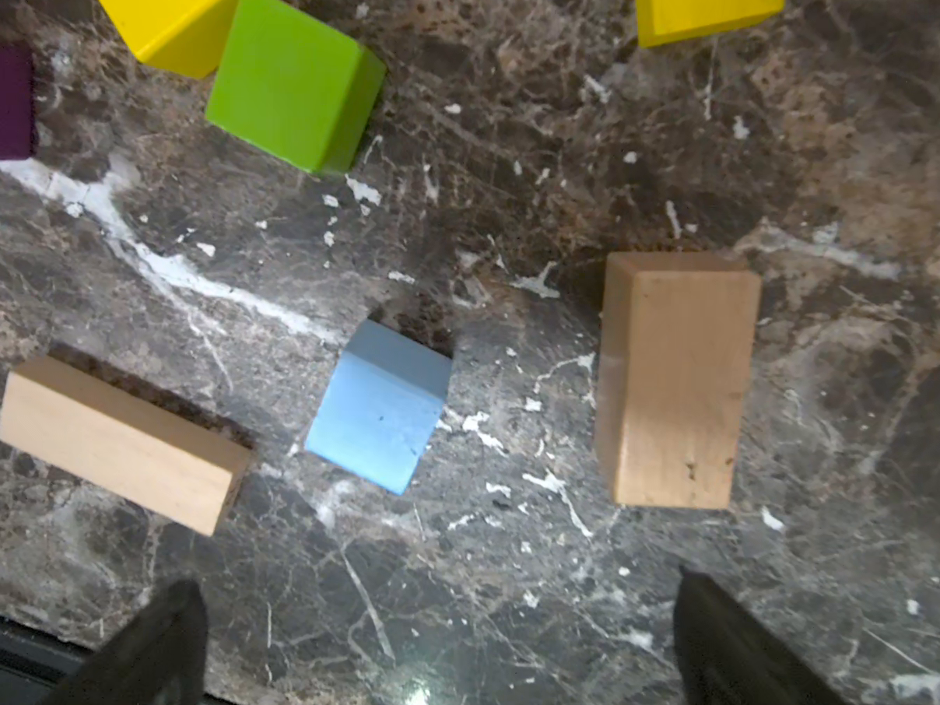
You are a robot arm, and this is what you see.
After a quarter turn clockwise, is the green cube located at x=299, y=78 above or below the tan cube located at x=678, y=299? Above
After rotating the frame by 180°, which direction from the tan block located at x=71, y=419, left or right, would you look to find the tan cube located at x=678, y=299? Left
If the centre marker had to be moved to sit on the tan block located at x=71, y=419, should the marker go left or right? Left
